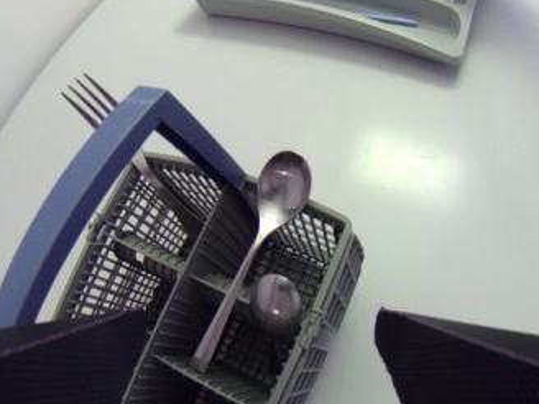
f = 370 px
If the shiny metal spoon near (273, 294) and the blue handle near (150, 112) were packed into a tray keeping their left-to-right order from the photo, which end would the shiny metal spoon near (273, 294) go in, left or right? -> right
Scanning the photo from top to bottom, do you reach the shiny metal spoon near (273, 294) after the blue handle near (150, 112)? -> yes
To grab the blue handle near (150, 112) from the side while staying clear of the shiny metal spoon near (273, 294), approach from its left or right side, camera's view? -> left
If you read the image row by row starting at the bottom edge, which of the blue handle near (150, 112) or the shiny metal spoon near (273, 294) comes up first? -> the shiny metal spoon
